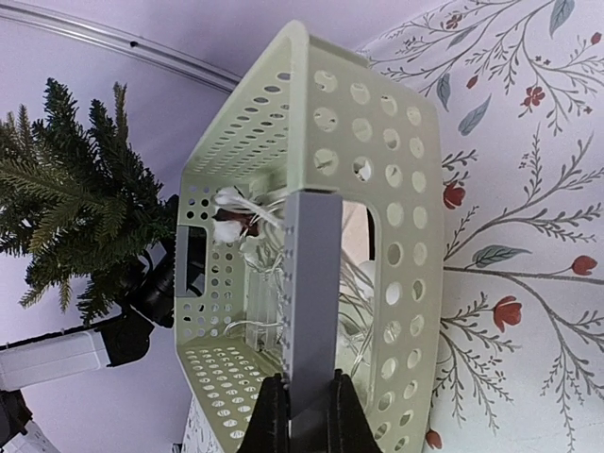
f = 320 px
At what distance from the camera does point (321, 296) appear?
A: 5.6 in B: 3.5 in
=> B: 3.5 in
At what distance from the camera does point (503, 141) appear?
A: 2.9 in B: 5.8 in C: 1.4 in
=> B: 5.8 in
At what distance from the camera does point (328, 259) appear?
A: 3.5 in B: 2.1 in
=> A: 3.5 in
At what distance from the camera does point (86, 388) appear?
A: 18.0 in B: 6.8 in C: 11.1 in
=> A: 18.0 in
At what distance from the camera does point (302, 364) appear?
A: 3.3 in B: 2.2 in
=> A: 3.3 in
